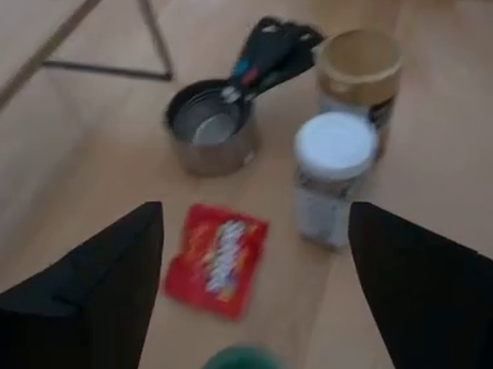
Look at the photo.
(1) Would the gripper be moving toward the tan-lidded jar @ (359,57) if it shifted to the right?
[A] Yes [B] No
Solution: A
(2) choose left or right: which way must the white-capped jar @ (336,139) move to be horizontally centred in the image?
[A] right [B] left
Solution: B
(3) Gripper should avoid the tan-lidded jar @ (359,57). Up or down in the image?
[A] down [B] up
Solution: A
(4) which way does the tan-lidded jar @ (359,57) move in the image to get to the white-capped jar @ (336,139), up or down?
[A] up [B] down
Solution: B
